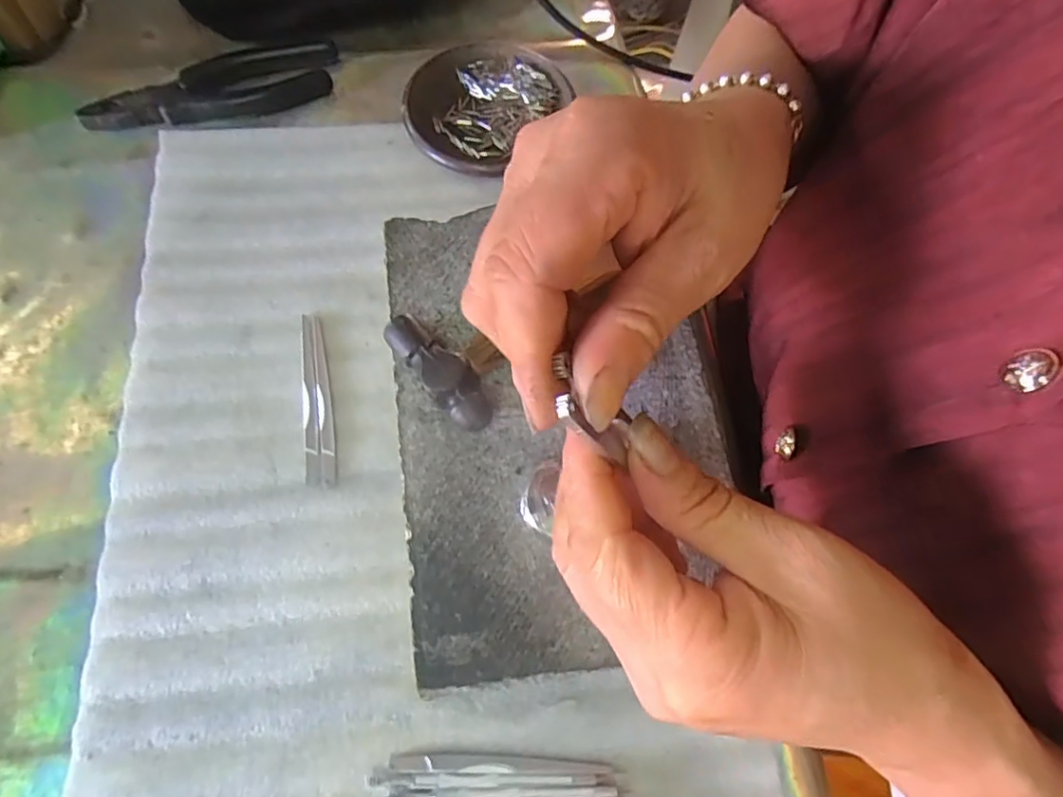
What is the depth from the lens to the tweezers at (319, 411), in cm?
32.9
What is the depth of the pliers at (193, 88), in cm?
39.4
